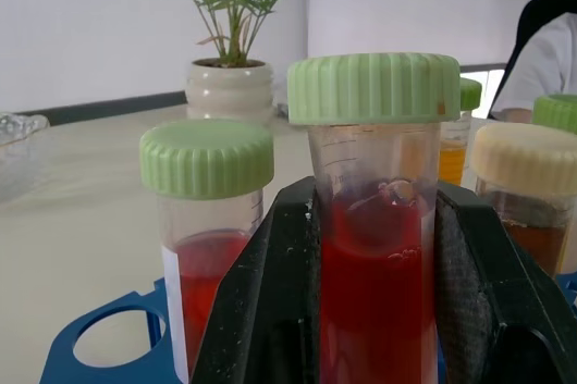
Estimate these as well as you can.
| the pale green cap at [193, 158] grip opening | 3.3 cm |
